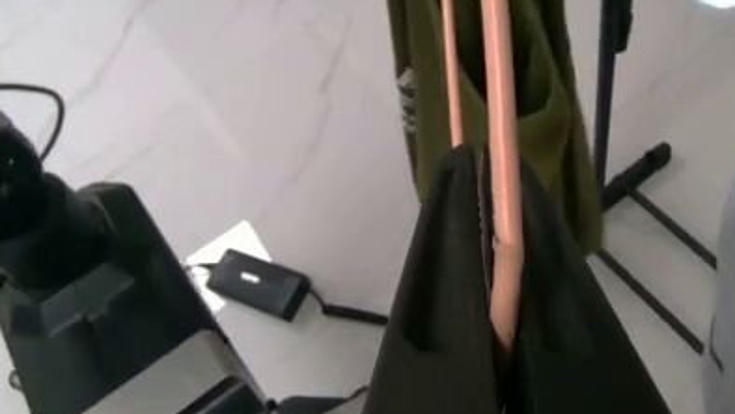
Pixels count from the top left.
Input: What distance separates the spot at pixel (x=685, y=183) from the camera, in centimeters?
Output: Approximately 117.0 cm
Input: How far from the camera would you say the spot at pixel (x=612, y=30) is, in centimeters?
Output: Approximately 77.5 cm
Input: At what distance from the camera does the spot at pixel (x=230, y=135) appear, in centimeters?
Output: Approximately 152.7 cm
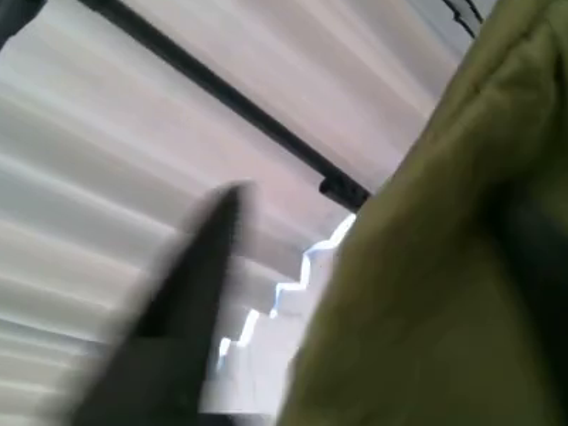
Input: What distance separates the spot at pixel (x=271, y=174) from the camera, in centimeters?
Output: Approximately 138.5 cm
Input: How far from the camera would you say the spot at pixel (x=257, y=150) is, in centimeters?
Output: Approximately 132.3 cm
Input: At what distance from the camera does the spot at pixel (x=261, y=159) appear, in centimeters?
Output: Approximately 134.4 cm
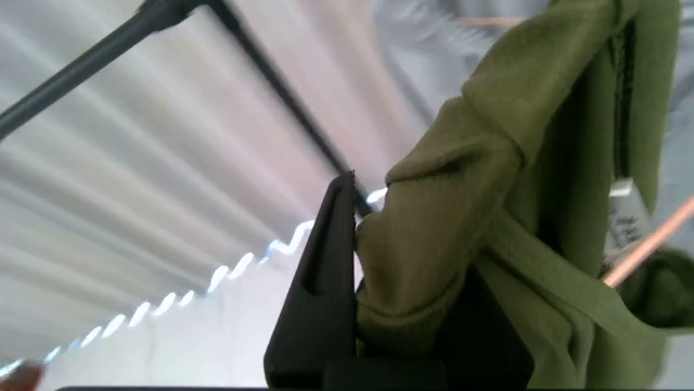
Input: What distance separates the spot at pixel (x=165, y=16) from the camera, in centimeters?
Output: Approximately 34.4 cm
Input: How far from the camera would you say the spot at pixel (x=150, y=275) is, in centimeters?
Output: Approximately 166.4 cm
Input: At what distance from the camera does the spot at pixel (x=236, y=268) appear, in centimeters?
Output: Approximately 175.7 cm
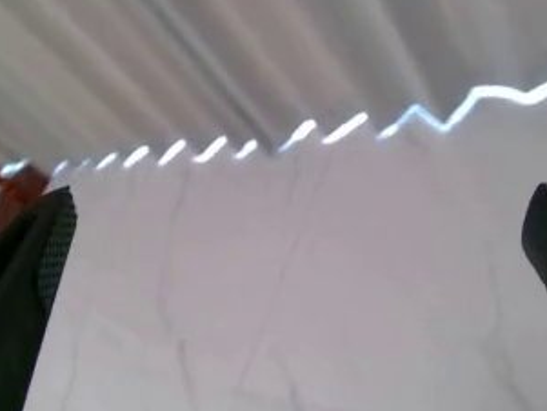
Input: What distance separates the spot at pixel (x=437, y=202) from the camera, in centimeters?
Output: Approximately 134.8 cm
Input: How far from the camera would you say the spot at pixel (x=184, y=333) is, in centimeters?
Output: Approximately 149.3 cm
Input: At what distance from the camera does the spot at pixel (x=524, y=291) appear, in centimeters?
Output: Approximately 111.3 cm
